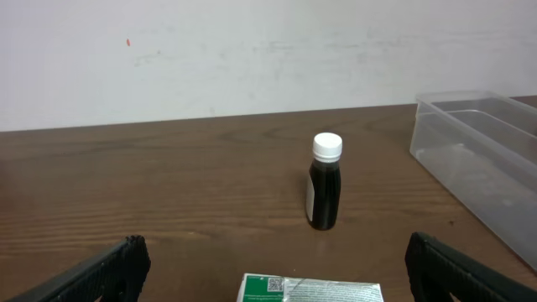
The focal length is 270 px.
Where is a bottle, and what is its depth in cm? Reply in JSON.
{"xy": [325, 177], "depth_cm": 28.9}
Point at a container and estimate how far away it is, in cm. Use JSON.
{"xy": [474, 137], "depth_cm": 31.3}
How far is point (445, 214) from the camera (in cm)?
33.7
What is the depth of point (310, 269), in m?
0.278
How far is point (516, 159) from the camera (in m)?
0.263
